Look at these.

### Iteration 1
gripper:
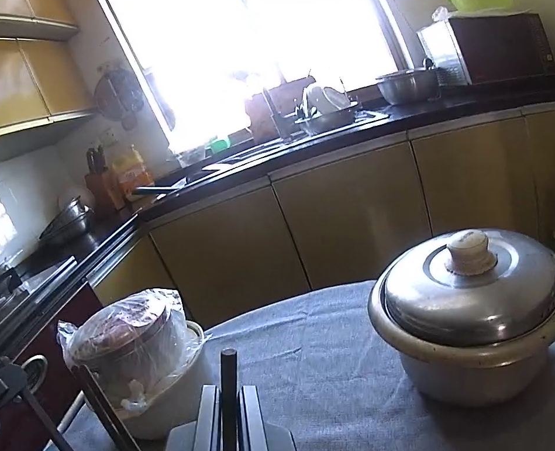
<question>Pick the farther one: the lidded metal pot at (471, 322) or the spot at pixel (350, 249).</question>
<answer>the spot at pixel (350, 249)</answer>

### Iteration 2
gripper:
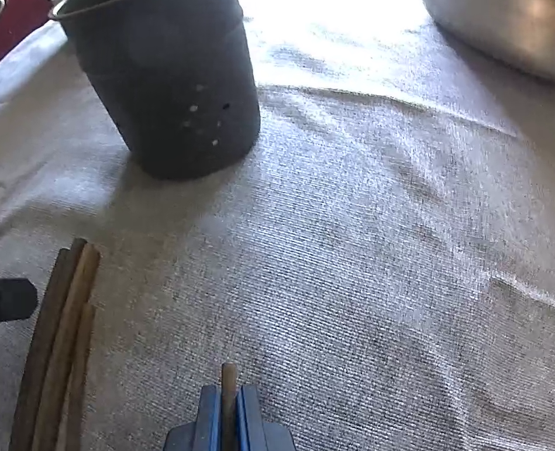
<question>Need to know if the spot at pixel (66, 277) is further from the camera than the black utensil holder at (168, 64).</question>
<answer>yes</answer>
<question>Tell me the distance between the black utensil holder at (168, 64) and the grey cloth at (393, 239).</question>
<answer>approx. 0.12 m</answer>
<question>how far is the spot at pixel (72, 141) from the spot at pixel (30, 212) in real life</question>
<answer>approx. 0.06 m</answer>

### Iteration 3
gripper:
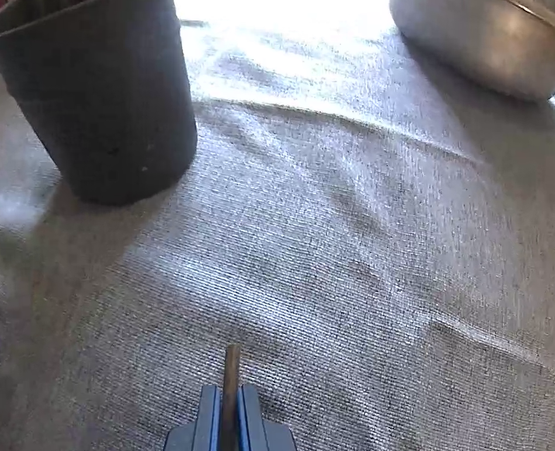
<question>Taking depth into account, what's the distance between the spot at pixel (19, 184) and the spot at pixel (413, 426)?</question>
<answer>approx. 0.24 m</answer>
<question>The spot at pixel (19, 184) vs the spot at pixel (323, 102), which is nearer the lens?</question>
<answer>the spot at pixel (19, 184)</answer>
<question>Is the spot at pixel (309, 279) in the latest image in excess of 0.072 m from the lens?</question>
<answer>yes</answer>
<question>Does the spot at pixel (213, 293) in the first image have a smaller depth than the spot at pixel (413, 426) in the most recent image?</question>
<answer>no</answer>
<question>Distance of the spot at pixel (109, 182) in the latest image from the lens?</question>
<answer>approx. 0.15 m</answer>
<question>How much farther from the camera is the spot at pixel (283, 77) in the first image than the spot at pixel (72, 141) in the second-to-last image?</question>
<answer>1.32 m</answer>
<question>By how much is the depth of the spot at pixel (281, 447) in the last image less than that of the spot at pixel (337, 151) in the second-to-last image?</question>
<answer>0.11 m</answer>
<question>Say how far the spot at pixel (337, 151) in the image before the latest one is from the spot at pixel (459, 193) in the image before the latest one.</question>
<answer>approx. 0.07 m</answer>
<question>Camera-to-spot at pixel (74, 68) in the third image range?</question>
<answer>approx. 0.10 m</answer>
